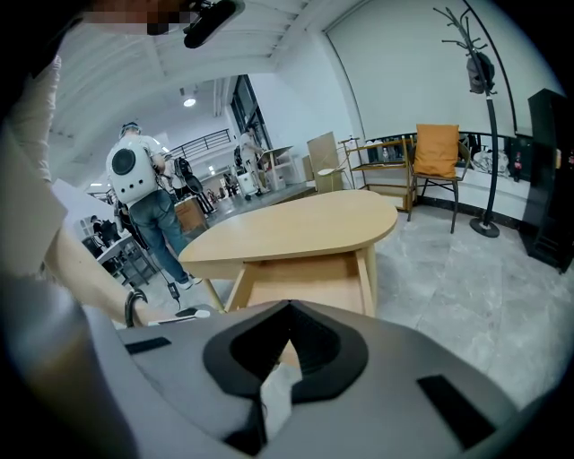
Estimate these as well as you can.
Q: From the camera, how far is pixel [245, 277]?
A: 15.3 in.
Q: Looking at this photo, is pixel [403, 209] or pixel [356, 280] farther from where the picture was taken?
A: Pixel [403, 209].
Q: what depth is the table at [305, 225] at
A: 17.3 in.
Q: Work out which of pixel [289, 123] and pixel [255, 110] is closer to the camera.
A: Pixel [289, 123].
